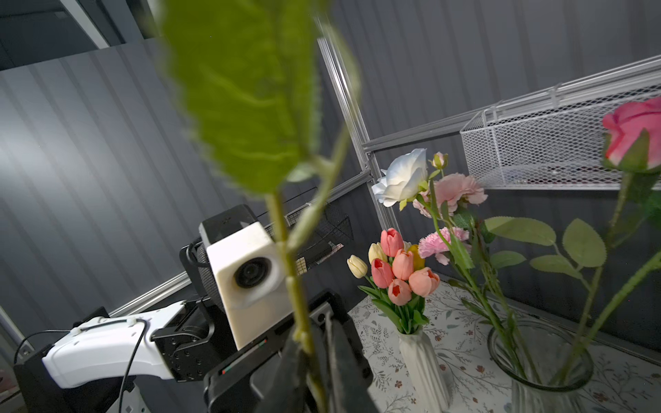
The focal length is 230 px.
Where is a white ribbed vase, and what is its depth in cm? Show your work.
Location: (432, 394)
Edges: (409, 375), (438, 365)
Apparent size = sqrt((438 - 409)^2 + (375 - 365)^2) = 31 px
True size ≈ 5.8 cm
Distance = focal length * true size / apparent size = 230 * 5.8 / 31 = 43.0 cm
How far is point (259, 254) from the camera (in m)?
0.115
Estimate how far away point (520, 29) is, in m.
0.387
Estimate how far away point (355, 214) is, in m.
0.869
